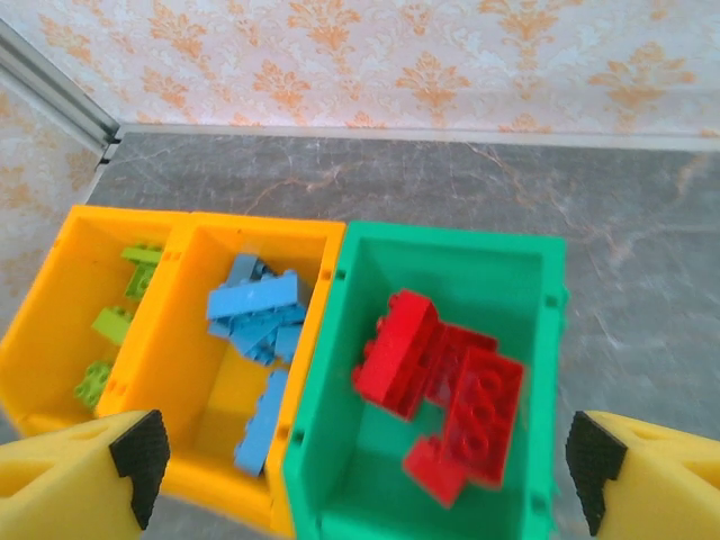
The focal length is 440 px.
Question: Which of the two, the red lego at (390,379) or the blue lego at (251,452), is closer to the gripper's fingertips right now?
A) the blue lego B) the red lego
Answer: B

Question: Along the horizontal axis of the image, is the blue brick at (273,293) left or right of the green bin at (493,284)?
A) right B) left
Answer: B

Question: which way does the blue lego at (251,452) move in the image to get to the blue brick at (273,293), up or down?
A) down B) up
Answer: B

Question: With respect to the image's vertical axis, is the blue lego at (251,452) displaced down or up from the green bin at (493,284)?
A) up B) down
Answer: B

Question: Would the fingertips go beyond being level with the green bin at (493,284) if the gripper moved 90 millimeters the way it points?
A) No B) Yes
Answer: A

